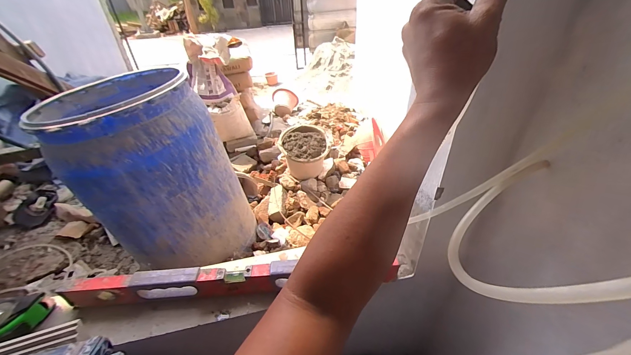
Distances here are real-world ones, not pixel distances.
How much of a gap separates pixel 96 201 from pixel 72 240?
28.38 inches

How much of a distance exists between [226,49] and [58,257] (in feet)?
4.431

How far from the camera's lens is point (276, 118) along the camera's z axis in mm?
2310

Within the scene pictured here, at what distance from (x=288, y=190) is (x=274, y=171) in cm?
26.5

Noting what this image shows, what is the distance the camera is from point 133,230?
0.849 m

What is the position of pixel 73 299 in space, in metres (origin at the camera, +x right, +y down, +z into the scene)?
(-0.404, 0.204, 0.452)

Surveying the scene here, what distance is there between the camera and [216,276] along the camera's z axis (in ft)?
1.493

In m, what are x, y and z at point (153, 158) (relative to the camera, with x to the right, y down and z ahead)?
(-0.434, -0.051, 0.726)

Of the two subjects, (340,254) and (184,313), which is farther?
(184,313)

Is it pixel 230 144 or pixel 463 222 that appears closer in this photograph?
pixel 463 222

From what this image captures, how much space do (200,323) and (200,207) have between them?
489mm

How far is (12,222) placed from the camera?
3.985 ft

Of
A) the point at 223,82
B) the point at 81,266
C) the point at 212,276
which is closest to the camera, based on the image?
the point at 212,276

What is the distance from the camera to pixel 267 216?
128.6cm

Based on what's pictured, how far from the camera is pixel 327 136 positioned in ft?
4.555

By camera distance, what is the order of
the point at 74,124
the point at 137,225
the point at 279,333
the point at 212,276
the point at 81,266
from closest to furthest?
the point at 279,333 → the point at 212,276 → the point at 74,124 → the point at 137,225 → the point at 81,266

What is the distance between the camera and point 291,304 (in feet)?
0.843

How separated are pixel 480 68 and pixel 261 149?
1667 mm

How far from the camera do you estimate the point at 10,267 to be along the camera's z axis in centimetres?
109.7

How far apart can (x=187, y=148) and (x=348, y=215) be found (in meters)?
0.680

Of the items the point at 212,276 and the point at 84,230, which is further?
the point at 84,230

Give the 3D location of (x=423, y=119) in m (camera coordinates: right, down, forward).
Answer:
(0.095, -0.051, 0.239)

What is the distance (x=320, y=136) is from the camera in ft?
4.604
